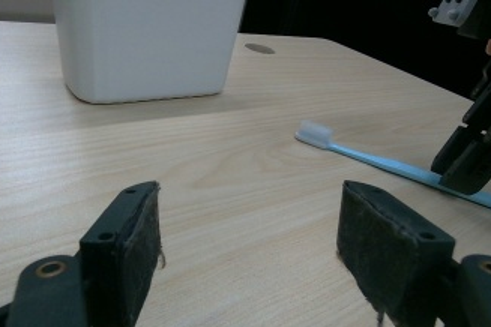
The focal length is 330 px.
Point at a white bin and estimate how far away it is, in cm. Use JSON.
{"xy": [146, 45], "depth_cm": 24.7}
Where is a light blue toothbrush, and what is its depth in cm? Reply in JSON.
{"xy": [386, 165], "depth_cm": 26.6}
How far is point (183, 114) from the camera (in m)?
0.28
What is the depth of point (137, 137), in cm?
23.2
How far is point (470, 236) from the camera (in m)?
0.22
